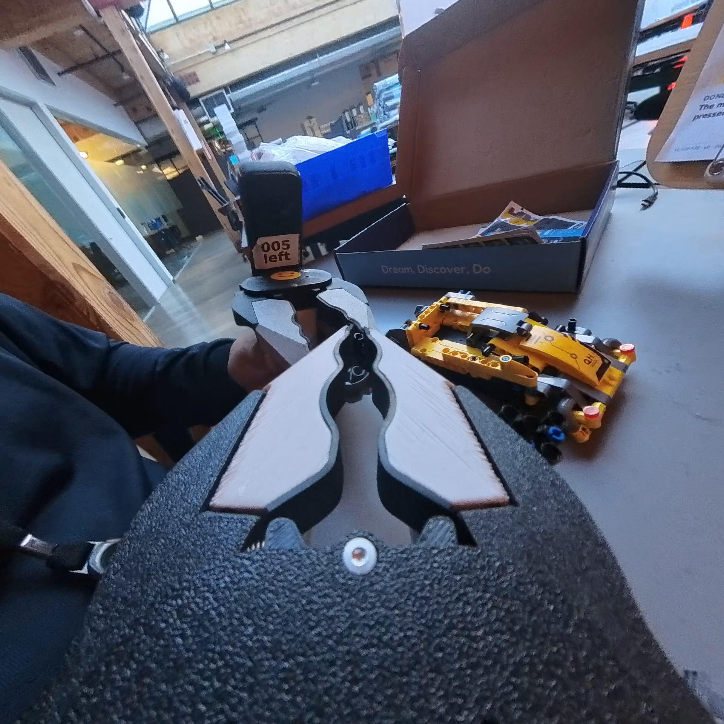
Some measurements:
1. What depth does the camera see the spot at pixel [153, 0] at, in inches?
175.2
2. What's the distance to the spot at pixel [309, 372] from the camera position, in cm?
10.4
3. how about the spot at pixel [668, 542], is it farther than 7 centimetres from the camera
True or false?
true
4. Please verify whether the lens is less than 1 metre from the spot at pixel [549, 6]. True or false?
true
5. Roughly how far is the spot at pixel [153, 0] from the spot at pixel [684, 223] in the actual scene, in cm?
741.5
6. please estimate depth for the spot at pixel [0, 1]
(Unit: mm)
2989
